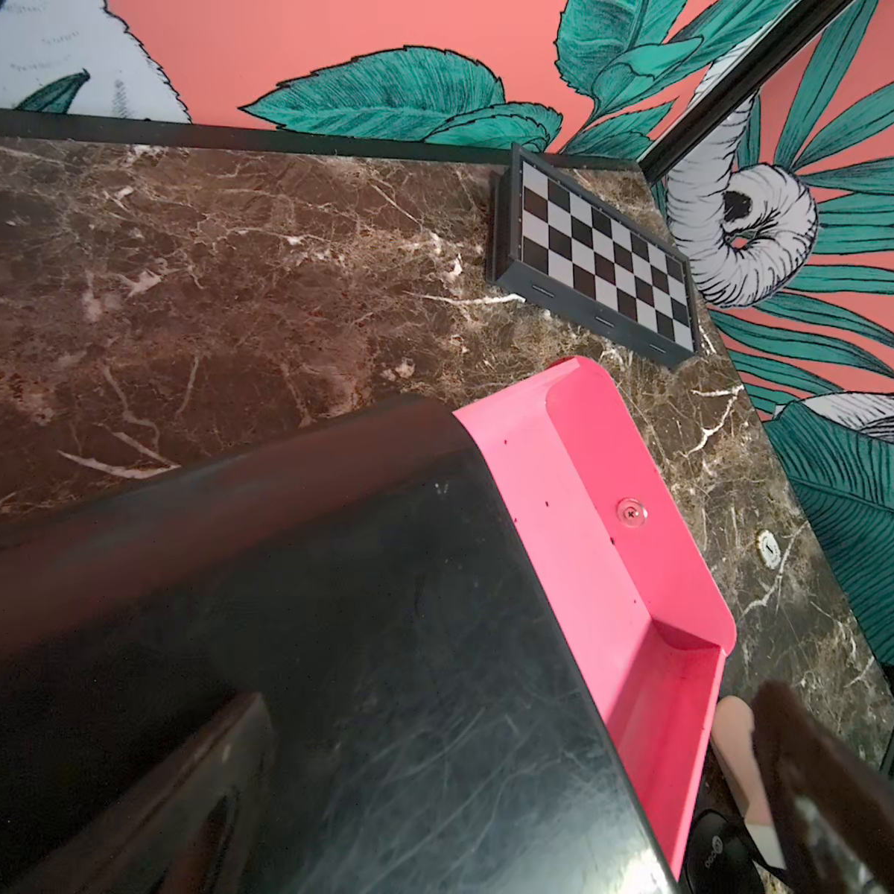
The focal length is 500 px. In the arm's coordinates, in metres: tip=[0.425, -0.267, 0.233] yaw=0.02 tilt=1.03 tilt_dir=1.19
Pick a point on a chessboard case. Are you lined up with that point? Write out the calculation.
Chessboard case: at (518, 271)
Going straight down, the gripper lands at: (435, 711)
Error right in the picture ≈ 0.129 m
Error up in the picture ≈ 0.302 m
Picture right, in the arm's axes = (cos(yaw), sin(yaw)) = (cos(0.02), sin(0.02)) = (1.000, 0.020)
Picture up, in the arm's axes = (-sin(yaw), cos(yaw)) = (-0.020, 1.000)
Move = error right × picture right + error up × picture up = 0.129 × (1.000, 0.020) + 0.302 × (-0.020, 1.000) = (0.123, 0.305) m
Goal = tip + move = (0.425, -0.267) + (0.123, 0.305) = (0.548, 0.038) m
Distance to move = √(0.123² + 0.305²) = 0.329 m
Lined up (within 0.02 m)? 0.329 ≥ 0.02, so no
